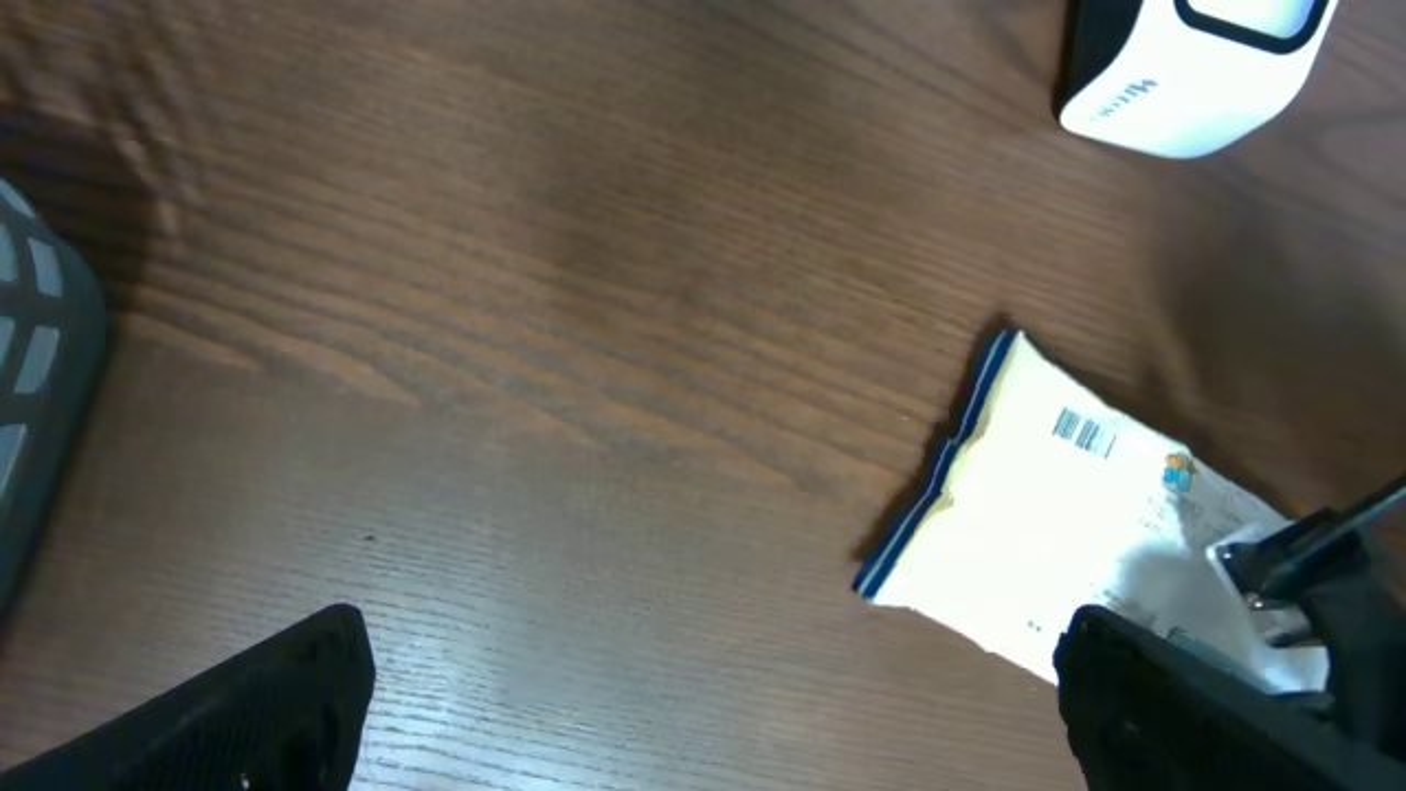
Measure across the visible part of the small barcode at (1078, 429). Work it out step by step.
Real size ≈ 2.6 cm
Edge pixels: (1059, 420), (1110, 445)
Apparent size = sqrt((1110 - 1059)^2 + (445 - 420)^2) = 57 px
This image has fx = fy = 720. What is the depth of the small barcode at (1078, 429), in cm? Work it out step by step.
Depth = focal length * real size / apparent size = 720 * 2.6 / 57 = 32.8 cm
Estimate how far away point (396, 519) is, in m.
0.282
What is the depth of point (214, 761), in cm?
6.8
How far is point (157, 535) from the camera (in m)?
0.264
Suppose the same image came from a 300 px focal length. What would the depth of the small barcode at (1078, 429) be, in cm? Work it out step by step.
Depth = focal length * real size / apparent size = 300 * 2.6 / 57 = 13.7 cm
